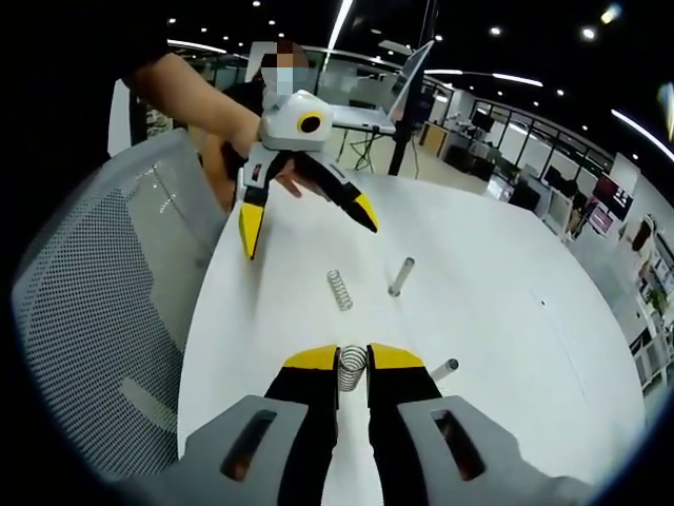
In the depth comparison of pixel (423, 170) and pixel (520, 286), the closer one is pixel (520, 286).
The image puts pixel (440, 231) at a depth of 43.5 cm.
Seen from the camera, pixel (520, 352) lies at a depth of 22.6 cm.
Between pixel (296, 224) and pixel (477, 245), the one more in the foreground is pixel (296, 224).
Pixel (171, 293) has a depth from the camera of 18.9 cm.
The direct distance between pixel (440, 231) and pixel (520, 352) works out to 28.8 cm.
Between pixel (296, 224) and pixel (520, 286), the distance is 45.4 cm.
The real-world distance between pixel (171, 293) and pixel (477, 245) is approximately 54.2 cm.
